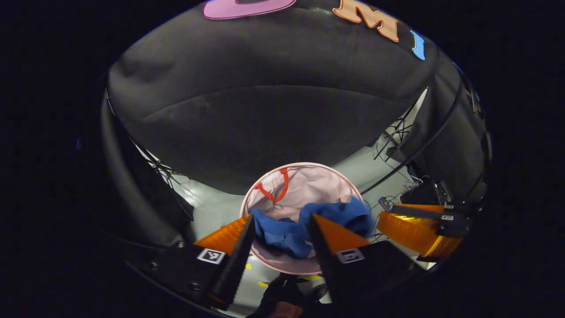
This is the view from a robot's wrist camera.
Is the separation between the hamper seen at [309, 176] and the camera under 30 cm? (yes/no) No.
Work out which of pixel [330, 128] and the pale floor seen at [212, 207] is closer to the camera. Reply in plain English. For pixel [330, 128] versus the pale floor seen at [212, 207], closer to the camera is pixel [330, 128].
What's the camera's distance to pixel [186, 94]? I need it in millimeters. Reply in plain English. Pixel [186, 94] is at a depth of 280 mm.
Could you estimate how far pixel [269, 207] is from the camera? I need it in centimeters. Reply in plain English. Looking through the camera, pixel [269, 207] is about 51.3 cm away.
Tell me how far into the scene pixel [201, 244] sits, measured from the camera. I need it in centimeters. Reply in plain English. The range from the camera to pixel [201, 244] is 7.7 cm.
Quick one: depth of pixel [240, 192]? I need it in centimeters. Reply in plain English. Pixel [240, 192] sits 76.1 cm from the camera.
